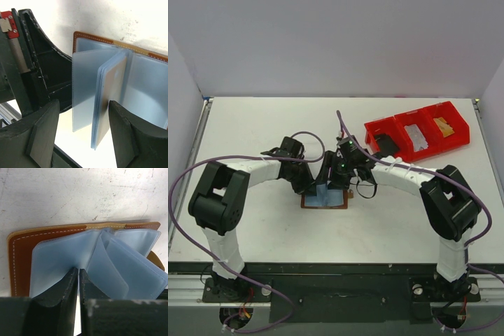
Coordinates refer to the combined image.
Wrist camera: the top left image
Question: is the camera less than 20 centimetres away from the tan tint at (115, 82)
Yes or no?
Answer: Yes

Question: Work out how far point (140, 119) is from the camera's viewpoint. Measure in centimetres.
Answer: Around 9.2 centimetres

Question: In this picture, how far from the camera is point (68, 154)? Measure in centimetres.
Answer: Around 35.8 centimetres

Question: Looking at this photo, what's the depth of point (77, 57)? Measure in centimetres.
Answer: Around 15.3 centimetres

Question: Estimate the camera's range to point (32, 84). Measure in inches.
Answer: Around 5.5 inches

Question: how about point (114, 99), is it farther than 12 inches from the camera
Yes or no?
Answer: No

